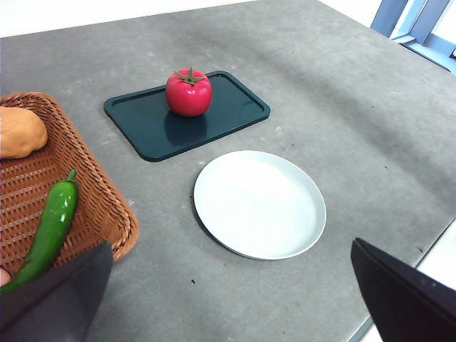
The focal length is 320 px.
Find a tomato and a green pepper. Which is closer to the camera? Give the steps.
Tomato: at (187, 89), depth ≈ 52.3 cm
Green pepper: at (58, 214), depth ≈ 35.7 cm
Depths: 35.7 < 52.3
Closer to the camera: green pepper
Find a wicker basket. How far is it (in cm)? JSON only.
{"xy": [103, 217], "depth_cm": 36.7}
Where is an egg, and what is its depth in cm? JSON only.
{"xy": [5, 277], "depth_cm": 30.1}
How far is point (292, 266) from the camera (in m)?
0.407
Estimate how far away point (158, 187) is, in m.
0.457
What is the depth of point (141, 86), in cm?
61.2
